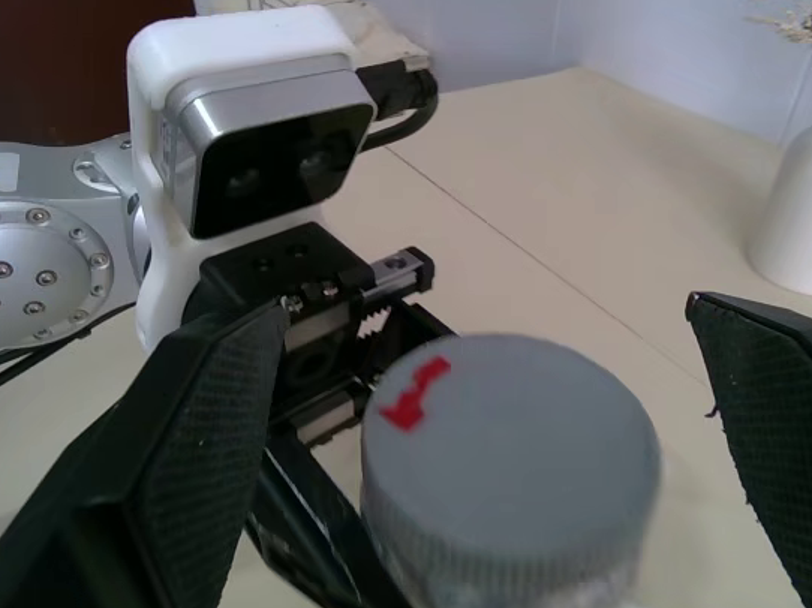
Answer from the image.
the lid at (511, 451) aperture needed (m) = 0.046
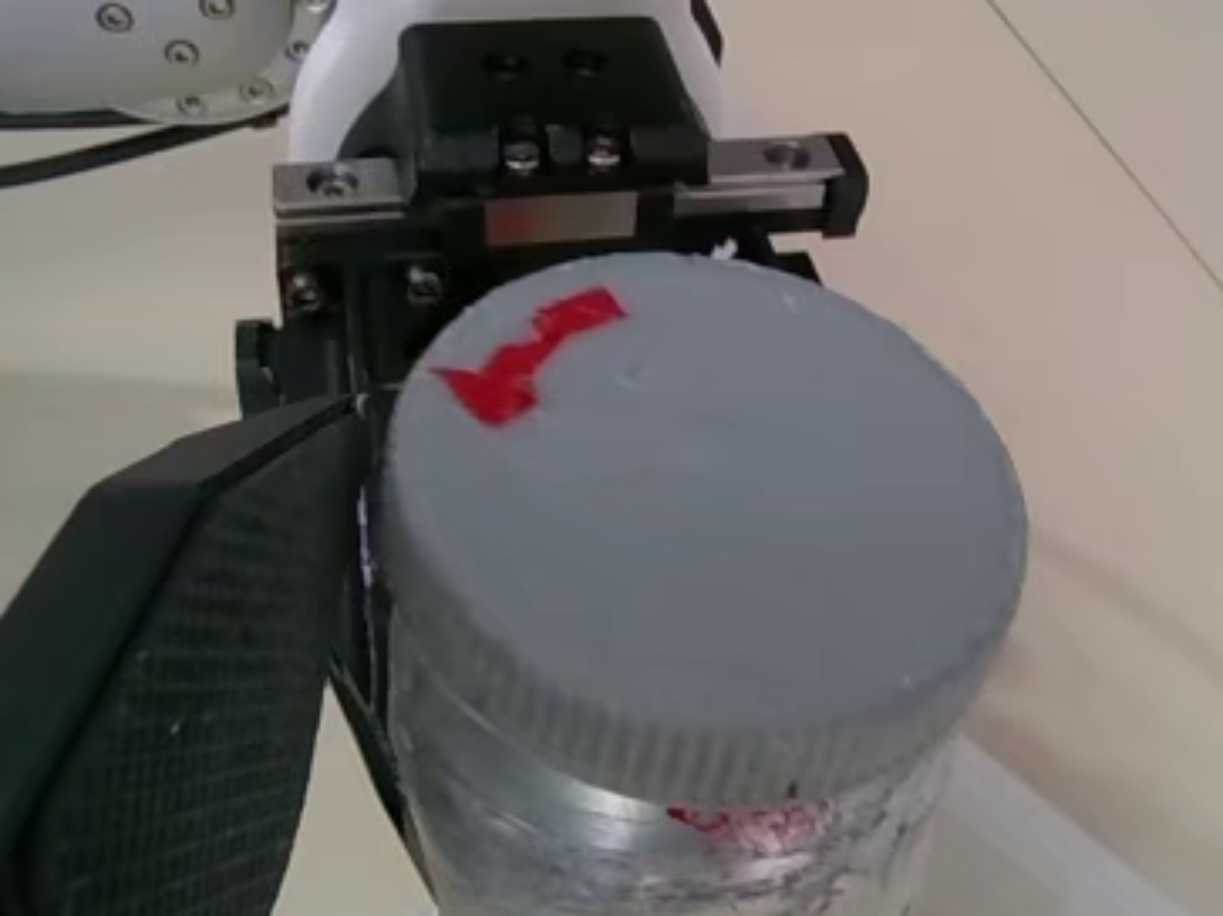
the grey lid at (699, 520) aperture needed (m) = 0.045
